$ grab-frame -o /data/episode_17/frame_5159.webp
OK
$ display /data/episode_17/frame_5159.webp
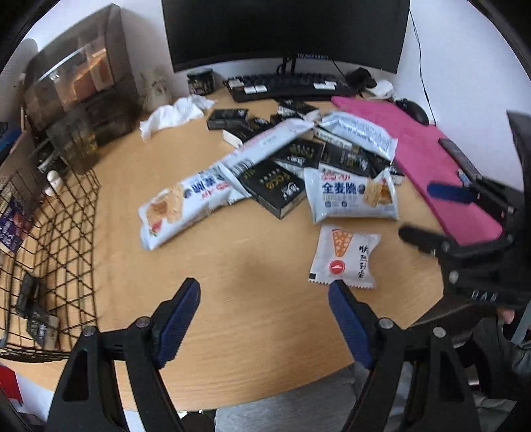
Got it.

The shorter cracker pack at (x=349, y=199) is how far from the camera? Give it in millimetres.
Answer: The camera is 185 mm from the shorter cracker pack at (x=349, y=199).
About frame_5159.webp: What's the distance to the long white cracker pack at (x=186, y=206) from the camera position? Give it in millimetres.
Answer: It's roughly 181 mm from the lens.
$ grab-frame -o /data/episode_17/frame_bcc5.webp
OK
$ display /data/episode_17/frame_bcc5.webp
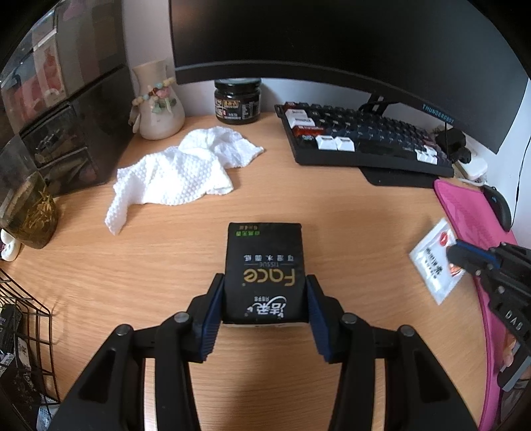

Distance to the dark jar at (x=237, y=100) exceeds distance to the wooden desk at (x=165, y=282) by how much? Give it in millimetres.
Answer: My estimate is 97 mm.
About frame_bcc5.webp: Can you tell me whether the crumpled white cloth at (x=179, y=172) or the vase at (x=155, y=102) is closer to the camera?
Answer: It looks like the crumpled white cloth is nearer.
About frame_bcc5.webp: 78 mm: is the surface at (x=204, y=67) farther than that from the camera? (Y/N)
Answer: Y.
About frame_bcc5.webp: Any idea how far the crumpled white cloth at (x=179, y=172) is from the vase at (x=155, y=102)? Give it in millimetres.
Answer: That's roughly 127 mm.
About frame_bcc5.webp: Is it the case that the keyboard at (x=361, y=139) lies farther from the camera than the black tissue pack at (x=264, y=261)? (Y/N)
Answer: Y.
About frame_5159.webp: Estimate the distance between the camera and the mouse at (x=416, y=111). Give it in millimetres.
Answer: Roughly 357 mm.
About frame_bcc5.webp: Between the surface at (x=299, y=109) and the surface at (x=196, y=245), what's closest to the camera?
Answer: The surface at (x=196, y=245) is in front.
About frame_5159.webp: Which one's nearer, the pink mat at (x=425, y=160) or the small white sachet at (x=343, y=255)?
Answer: the small white sachet
